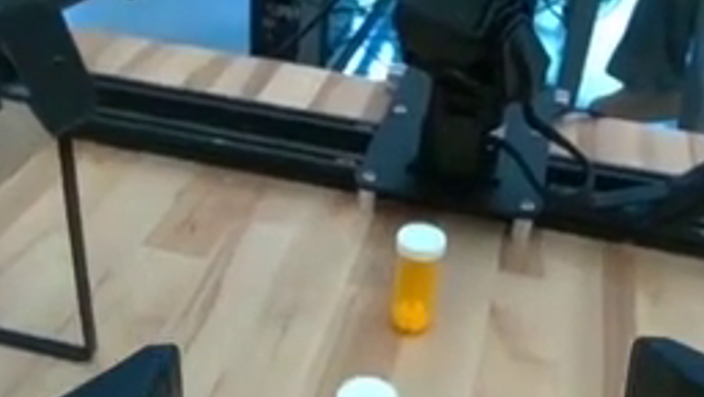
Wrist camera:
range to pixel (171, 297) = 51.9 centimeters.
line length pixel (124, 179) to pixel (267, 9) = 199.0 centimeters.
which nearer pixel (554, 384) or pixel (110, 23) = Pixel (554, 384).
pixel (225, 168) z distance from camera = 64.8 centimeters.
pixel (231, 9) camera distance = 293.1 centimeters.
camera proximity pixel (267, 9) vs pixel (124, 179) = Pixel (124, 179).
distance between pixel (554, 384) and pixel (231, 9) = 260.1 centimeters.
